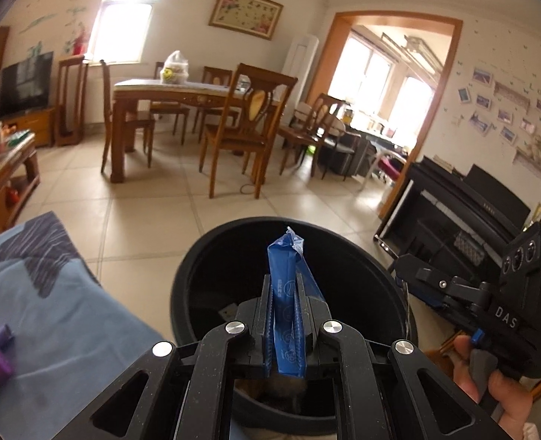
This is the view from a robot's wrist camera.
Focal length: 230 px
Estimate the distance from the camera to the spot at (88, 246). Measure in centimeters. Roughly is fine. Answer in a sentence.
The depth is 99 centimeters.
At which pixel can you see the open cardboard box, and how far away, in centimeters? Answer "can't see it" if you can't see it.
can't see it
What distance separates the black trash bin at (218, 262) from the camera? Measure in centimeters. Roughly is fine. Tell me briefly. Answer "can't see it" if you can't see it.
About 26 centimeters from the camera.
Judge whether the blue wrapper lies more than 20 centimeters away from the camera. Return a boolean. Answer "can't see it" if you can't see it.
false
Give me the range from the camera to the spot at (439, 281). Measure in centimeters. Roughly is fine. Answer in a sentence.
It's 12 centimeters away.
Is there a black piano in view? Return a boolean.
true
